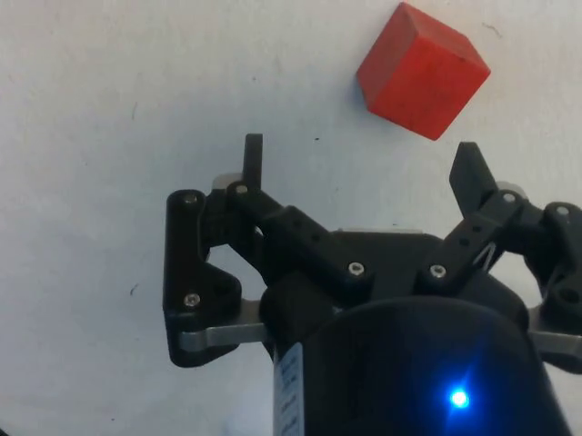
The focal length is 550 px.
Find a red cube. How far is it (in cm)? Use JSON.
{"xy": [421, 72], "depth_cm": 29.5}
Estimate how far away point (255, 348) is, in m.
0.534
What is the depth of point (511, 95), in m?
0.366
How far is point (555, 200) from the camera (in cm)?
42.8
